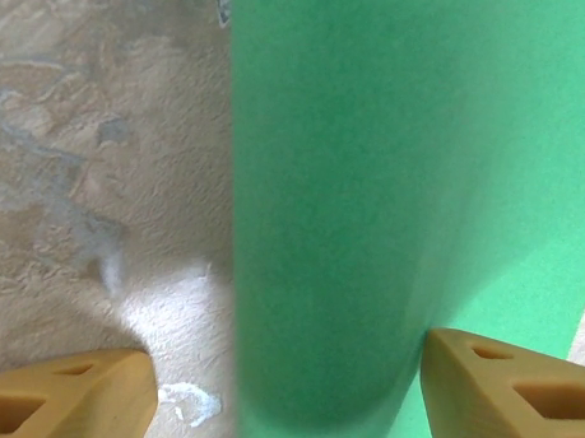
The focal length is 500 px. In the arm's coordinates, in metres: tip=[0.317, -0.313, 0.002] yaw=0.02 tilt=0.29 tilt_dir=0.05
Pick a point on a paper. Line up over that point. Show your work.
Paper: pixel (441, 99)
Going straight down, the gripper lands at: (274, 353)
Offset right in the image ≈ 0.027 m
Offset up in the image ≈ 0.047 m
Image right, in the arm's axes = (cos(yaw), sin(yaw)) = (cos(0.02), sin(0.02)) = (1.000, 0.020)
Image up, in the arm's axes = (-sin(yaw), cos(yaw)) = (-0.020, 1.000)
Move = offset right × image right + offset up × image up = 0.027 × (1.000, 0.020) + 0.047 × (-0.020, 1.000) = (0.026, 0.048) m
Goal = tip + move = (0.317, -0.313) + (0.026, 0.048) = (0.343, -0.265) m
Distance to move = √(0.026² + 0.048²) = 0.055 m
Lined up before the move (within 0.02 m)? 0.055 ≥ 0.02, so no
